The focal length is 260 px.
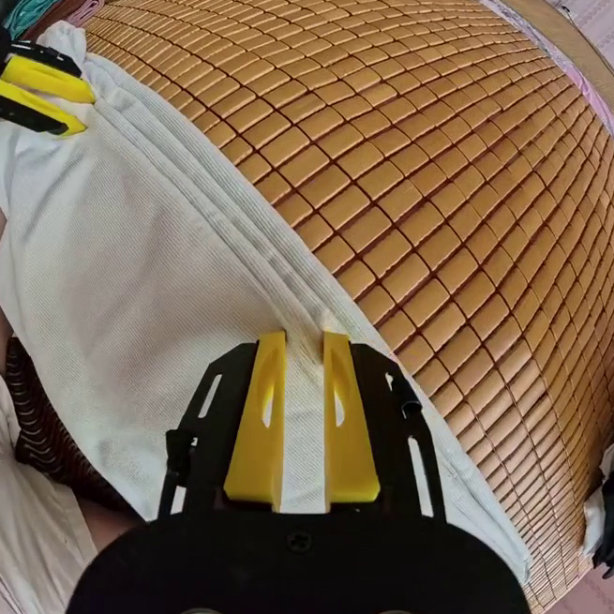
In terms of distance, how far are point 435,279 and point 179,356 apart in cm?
18.9

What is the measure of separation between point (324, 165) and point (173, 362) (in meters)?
0.178

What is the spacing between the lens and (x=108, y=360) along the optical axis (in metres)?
0.161

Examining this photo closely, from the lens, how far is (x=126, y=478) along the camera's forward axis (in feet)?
0.512

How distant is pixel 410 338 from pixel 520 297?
0.376ft

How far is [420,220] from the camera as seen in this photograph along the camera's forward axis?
18.5cm

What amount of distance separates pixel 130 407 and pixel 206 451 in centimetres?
14.7

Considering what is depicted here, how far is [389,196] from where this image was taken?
185 mm

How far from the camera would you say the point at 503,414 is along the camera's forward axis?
0.177 m

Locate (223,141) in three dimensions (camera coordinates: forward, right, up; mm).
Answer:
(184, -65, 134)

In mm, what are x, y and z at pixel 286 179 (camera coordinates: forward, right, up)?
(186, -15, 96)

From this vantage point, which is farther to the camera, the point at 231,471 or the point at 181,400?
the point at 181,400

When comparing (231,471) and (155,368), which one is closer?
(231,471)

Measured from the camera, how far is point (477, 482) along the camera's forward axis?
0.555ft

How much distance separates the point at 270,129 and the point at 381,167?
0.092 m

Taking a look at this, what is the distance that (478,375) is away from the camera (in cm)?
17.8

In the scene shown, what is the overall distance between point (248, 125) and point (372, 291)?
6.53 inches

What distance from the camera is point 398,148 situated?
0.625ft

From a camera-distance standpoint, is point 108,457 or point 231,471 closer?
point 231,471

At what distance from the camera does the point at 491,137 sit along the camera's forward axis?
7.70 inches

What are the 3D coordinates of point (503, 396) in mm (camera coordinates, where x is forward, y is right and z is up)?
(177, 168, -70)
